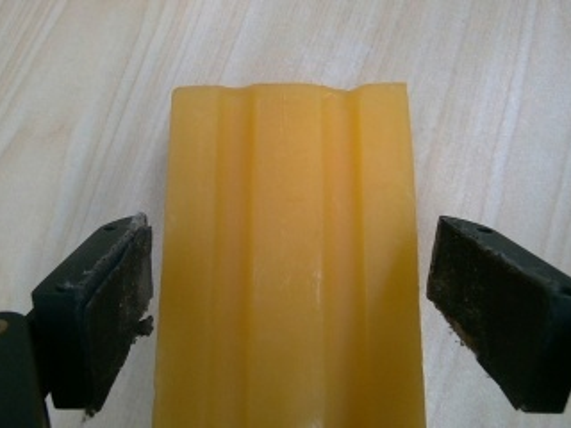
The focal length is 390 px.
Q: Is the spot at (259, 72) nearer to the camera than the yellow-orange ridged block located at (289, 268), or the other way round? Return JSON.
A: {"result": "yellow-orange ridged block located at (289, 268)"}
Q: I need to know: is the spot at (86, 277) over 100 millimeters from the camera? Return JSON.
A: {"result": false}
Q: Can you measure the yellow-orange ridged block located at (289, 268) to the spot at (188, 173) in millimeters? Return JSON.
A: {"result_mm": 39}
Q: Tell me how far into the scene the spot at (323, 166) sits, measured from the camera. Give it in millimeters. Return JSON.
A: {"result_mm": 111}
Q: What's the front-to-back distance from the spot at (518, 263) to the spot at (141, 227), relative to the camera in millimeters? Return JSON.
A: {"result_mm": 26}
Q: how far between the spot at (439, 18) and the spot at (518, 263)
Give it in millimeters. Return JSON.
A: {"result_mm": 116}
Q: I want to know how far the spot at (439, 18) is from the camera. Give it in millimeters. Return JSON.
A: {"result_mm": 153}
